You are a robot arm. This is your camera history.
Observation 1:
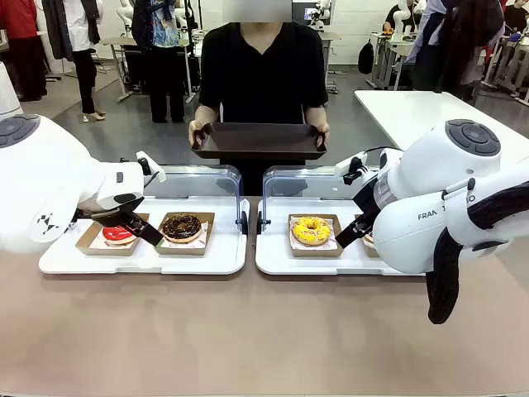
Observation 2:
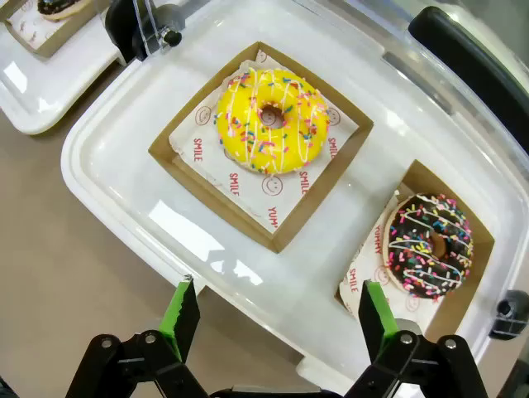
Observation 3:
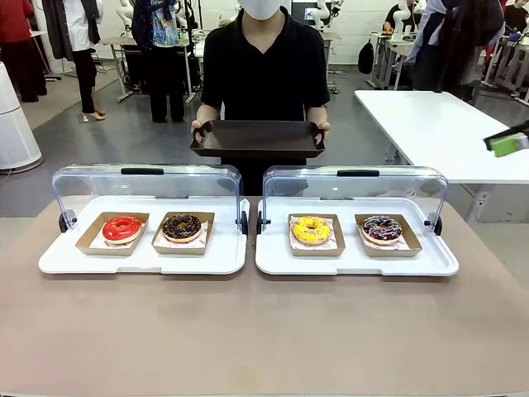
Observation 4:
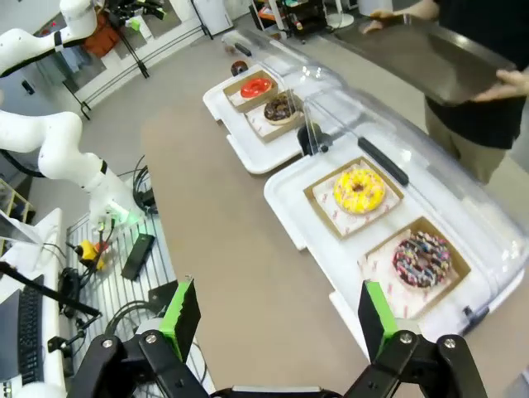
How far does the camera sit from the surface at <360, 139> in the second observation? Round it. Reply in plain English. Roughly 0.24 metres.
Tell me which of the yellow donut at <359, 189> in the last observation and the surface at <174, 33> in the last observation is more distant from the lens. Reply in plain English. The surface at <174, 33> in the last observation sits farther back.
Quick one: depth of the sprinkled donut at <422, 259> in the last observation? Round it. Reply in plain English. Somewhere near 0.41 metres.
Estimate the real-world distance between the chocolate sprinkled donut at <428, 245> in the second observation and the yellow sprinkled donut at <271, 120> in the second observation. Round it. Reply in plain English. Approximately 0.17 metres.
